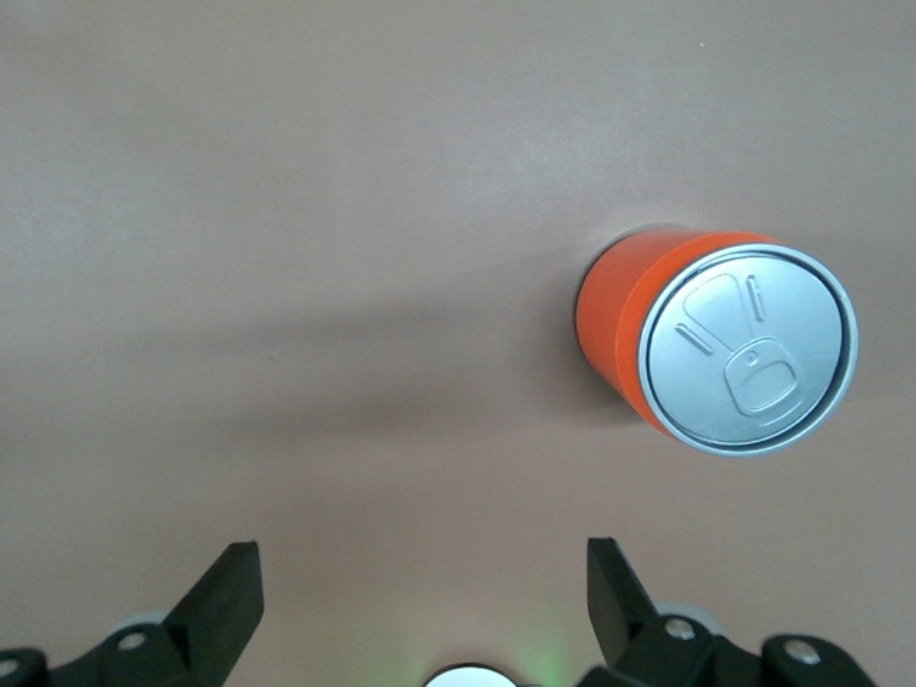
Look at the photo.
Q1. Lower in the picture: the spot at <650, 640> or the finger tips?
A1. The spot at <650, 640> is lower in the picture.

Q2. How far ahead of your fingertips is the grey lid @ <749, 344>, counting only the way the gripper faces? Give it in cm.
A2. Estimated 25.1 cm.

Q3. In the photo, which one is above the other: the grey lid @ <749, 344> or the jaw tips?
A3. In the photo, the grey lid @ <749, 344> is above the jaw tips.

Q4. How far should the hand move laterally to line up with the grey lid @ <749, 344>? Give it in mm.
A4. Just about 228 mm to the right.

